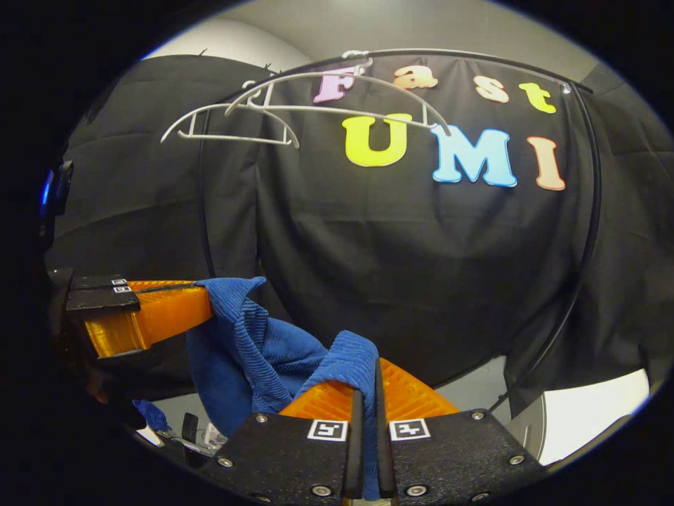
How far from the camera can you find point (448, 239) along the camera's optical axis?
80.8 centimetres

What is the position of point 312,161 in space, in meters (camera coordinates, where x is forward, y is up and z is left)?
(1.006, 0.502, 0.133)

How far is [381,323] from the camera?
38.74 inches

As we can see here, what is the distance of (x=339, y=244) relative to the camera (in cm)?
98.4

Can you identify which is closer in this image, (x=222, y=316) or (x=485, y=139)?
(x=222, y=316)

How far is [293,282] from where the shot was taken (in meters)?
1.126

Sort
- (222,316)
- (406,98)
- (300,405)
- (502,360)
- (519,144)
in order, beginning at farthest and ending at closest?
(502,360) → (406,98) → (519,144) → (222,316) → (300,405)

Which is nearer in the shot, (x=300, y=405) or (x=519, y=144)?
(x=300, y=405)

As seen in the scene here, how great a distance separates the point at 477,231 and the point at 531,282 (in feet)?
1.459

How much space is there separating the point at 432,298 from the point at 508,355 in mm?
810

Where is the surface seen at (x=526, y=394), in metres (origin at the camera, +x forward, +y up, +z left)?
(0.647, -0.899, -0.999)

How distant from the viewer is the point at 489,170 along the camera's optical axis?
70.0 cm

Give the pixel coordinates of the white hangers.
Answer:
(311, 105)

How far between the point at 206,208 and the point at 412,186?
92.9cm

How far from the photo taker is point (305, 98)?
3.163 feet

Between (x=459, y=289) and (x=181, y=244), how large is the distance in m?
1.252

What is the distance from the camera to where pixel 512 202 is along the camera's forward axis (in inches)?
26.74

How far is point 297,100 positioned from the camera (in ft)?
3.194
